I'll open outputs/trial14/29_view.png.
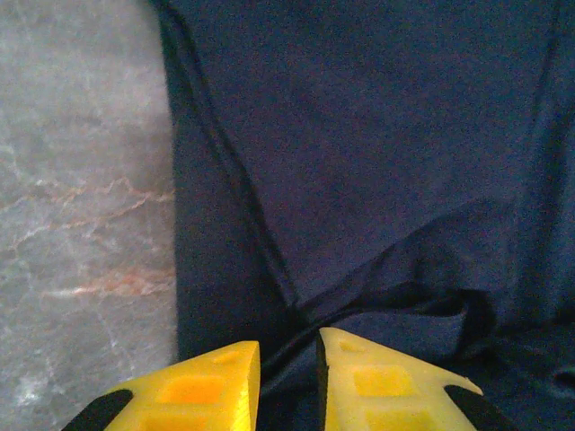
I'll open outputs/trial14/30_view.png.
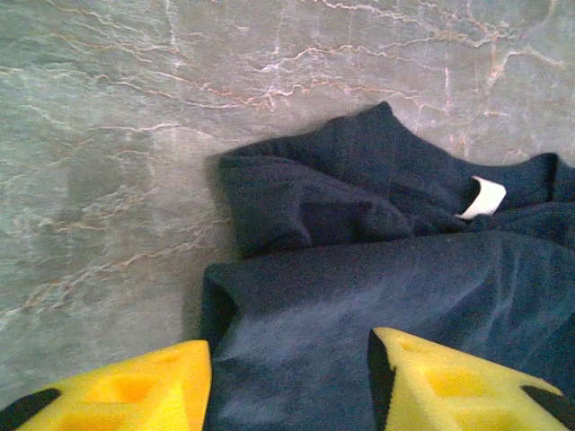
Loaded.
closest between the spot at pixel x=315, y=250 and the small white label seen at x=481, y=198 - the spot at pixel x=315, y=250
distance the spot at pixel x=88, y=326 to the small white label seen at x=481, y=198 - 198 millimetres
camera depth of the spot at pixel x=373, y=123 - 162 millimetres
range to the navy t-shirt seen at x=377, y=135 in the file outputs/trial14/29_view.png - 112 millimetres
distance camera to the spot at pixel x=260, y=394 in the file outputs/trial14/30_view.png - 125 millimetres
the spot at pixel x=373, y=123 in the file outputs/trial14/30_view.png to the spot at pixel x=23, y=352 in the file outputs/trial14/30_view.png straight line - 163 millimetres
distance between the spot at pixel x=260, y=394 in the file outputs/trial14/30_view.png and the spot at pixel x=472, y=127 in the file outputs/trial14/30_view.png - 176 millimetres
